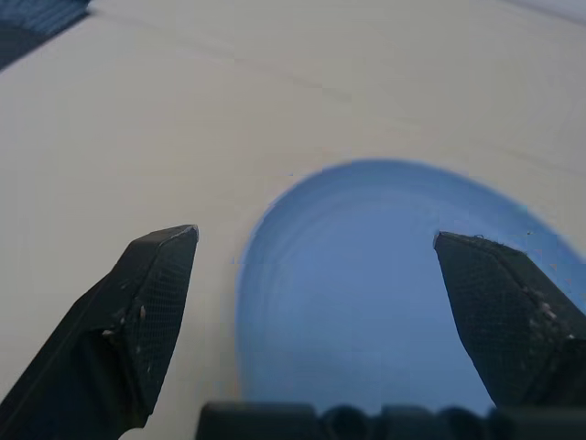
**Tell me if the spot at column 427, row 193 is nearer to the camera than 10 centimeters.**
No

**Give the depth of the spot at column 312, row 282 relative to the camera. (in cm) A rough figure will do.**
17 centimeters

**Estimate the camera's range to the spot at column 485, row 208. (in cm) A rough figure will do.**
22 centimeters

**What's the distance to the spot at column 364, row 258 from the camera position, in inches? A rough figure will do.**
7 inches

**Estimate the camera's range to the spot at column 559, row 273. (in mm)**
198 millimeters

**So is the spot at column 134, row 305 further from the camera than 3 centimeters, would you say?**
Yes

